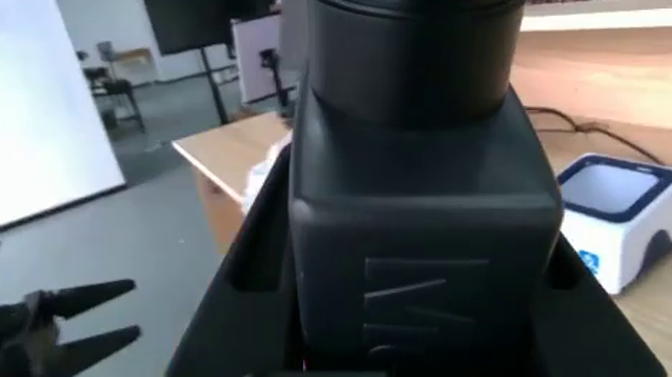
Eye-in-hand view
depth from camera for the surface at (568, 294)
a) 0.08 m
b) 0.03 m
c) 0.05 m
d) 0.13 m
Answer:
a
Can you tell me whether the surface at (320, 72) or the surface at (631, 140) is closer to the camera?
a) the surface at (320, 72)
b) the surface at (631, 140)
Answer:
a
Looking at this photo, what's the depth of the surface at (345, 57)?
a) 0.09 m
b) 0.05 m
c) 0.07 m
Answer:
c
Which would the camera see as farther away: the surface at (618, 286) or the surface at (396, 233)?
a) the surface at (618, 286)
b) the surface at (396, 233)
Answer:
a
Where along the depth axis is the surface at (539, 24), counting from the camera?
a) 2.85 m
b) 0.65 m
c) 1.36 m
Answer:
b
